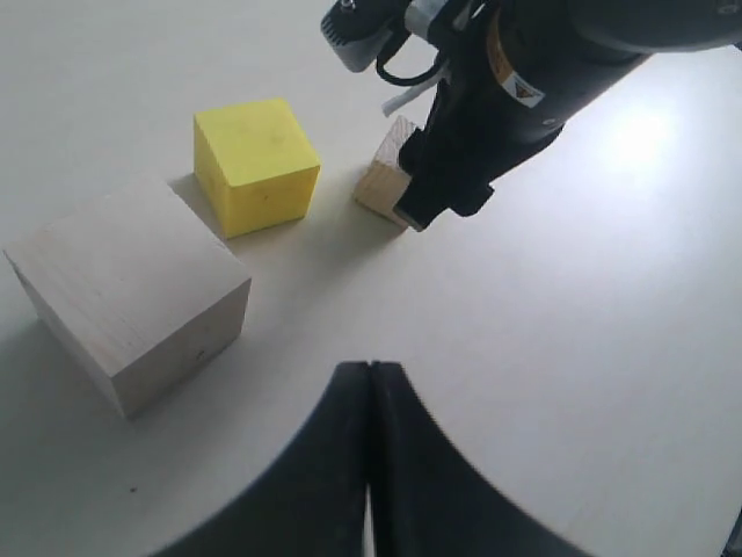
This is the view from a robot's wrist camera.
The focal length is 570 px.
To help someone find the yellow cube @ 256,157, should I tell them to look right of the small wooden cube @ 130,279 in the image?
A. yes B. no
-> A.
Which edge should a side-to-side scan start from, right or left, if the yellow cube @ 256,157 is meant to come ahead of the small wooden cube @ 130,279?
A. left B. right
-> B.
